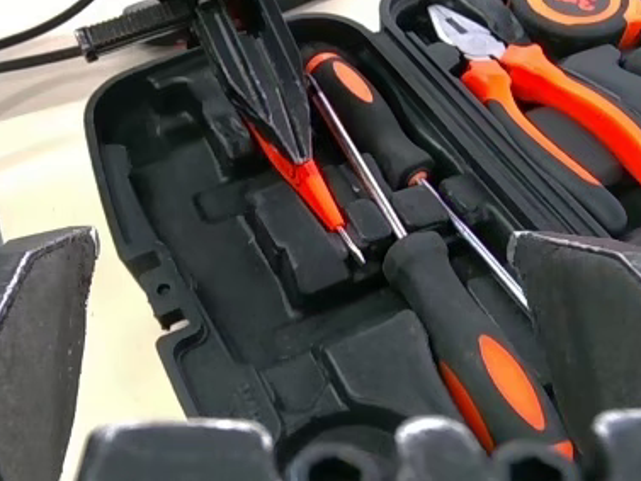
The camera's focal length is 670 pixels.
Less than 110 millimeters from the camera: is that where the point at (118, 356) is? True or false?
false
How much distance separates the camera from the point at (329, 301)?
246 millimeters
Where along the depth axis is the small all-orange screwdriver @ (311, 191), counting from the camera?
260 millimeters
